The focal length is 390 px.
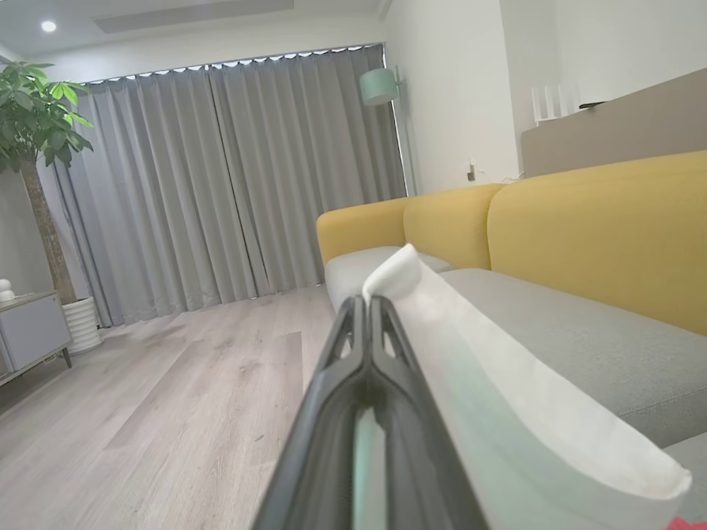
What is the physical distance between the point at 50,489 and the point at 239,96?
3.071 metres

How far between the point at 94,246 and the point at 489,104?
3.273m

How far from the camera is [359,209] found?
2807 millimetres

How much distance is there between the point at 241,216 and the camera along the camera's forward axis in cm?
346.2

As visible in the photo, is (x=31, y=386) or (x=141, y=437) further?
(x=31, y=386)

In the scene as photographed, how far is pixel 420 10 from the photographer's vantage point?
2.530 meters

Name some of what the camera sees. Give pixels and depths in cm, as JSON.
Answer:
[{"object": "potted plant", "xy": [16, 125], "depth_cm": 234.0}]

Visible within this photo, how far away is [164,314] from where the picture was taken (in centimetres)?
344.4

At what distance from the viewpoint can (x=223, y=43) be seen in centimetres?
325.4

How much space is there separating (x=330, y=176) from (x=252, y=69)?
110.5 centimetres

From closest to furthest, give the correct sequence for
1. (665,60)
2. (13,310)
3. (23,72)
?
1. (665,60)
2. (13,310)
3. (23,72)

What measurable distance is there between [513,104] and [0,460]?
2527 millimetres

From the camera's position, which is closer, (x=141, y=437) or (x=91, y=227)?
(x=141, y=437)

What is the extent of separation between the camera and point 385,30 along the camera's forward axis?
3336 mm

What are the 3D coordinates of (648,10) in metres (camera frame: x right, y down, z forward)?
(1.018, -0.882, 1.278)

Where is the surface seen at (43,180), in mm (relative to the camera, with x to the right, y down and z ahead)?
(-2424, -663, 3026)

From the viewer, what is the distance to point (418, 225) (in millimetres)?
2404

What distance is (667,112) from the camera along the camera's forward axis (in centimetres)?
104.2
